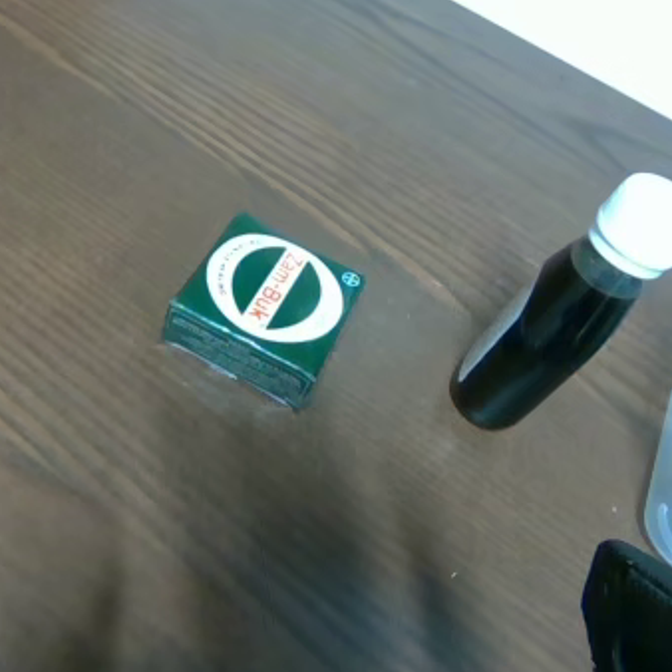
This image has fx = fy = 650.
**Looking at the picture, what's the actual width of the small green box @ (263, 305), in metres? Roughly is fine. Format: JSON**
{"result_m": 0.06}

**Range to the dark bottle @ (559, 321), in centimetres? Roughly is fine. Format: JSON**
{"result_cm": 23}

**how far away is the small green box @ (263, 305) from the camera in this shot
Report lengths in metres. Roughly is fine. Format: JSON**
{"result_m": 0.25}

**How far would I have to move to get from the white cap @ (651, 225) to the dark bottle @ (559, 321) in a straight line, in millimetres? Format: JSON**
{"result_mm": 44}

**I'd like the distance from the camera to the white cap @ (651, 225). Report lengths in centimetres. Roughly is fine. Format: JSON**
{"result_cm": 20}

